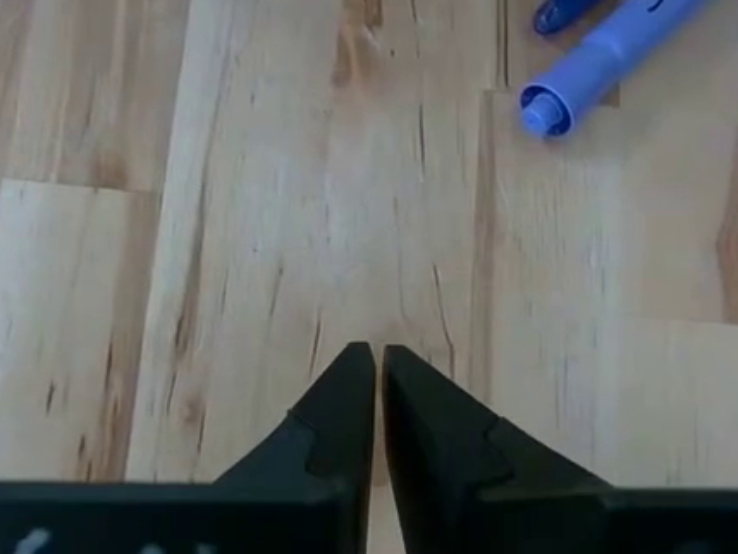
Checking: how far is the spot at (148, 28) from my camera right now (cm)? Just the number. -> 15.8
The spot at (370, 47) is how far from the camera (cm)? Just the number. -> 16.6
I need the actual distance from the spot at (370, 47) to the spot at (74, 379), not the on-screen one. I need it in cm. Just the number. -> 12.5
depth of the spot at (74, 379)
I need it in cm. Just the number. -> 14.1
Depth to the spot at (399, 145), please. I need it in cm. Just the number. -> 16.3
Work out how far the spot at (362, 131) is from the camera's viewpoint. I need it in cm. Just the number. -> 16.2
